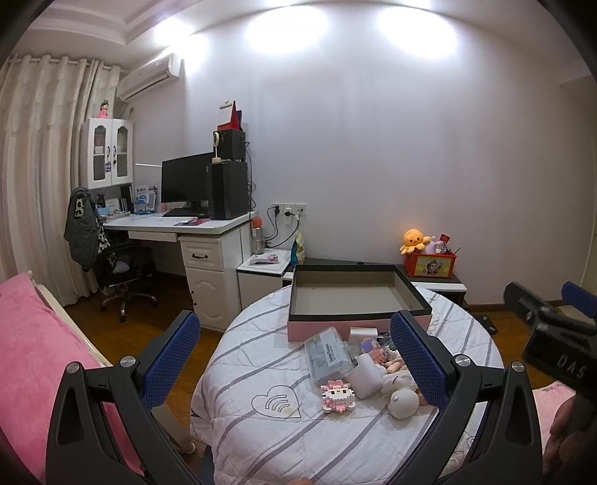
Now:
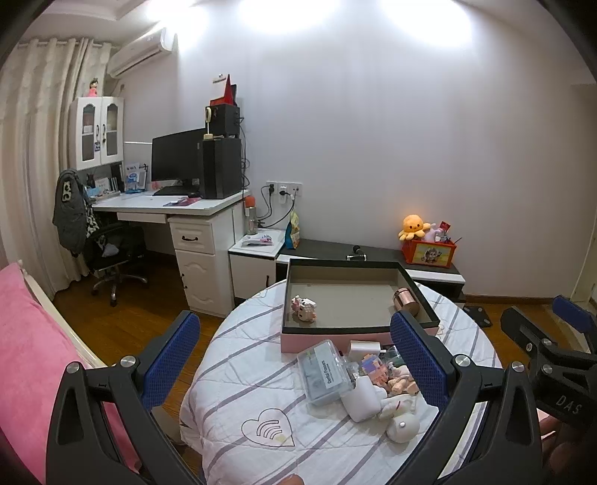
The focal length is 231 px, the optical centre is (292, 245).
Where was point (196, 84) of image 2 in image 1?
[202, 110]
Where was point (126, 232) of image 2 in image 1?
[136, 250]
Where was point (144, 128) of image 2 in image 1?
[153, 151]
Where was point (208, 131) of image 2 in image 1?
[216, 155]
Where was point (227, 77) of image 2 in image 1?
[233, 103]
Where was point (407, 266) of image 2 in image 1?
[409, 279]
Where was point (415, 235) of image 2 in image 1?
[415, 248]
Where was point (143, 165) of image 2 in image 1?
[152, 187]
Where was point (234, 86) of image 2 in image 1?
[239, 112]
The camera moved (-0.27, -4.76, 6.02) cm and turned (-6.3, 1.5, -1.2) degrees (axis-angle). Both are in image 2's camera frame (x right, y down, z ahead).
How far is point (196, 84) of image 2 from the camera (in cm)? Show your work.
Same point in image 1: (202, 110)
Lens distortion: too large to triangulate
Depth ~ 135.3 cm
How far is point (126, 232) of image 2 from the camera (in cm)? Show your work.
Same point in image 1: (136, 250)
Lens distortion: too large to triangulate
Depth ~ 147.7 cm
